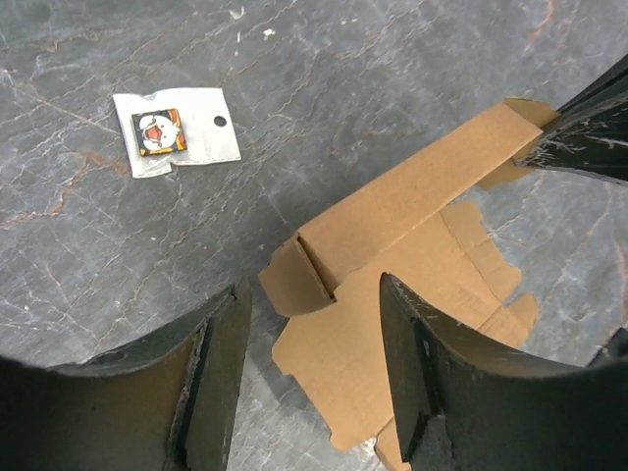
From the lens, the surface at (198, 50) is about 252 millimetres away.
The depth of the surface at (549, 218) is 338 millimetres.
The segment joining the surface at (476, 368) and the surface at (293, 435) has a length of 194 millimetres.
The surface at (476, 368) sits 62 millimetres from the camera.
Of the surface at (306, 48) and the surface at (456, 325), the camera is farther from the surface at (306, 48).
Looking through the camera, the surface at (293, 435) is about 226 millimetres away.
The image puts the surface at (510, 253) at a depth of 313 millimetres.
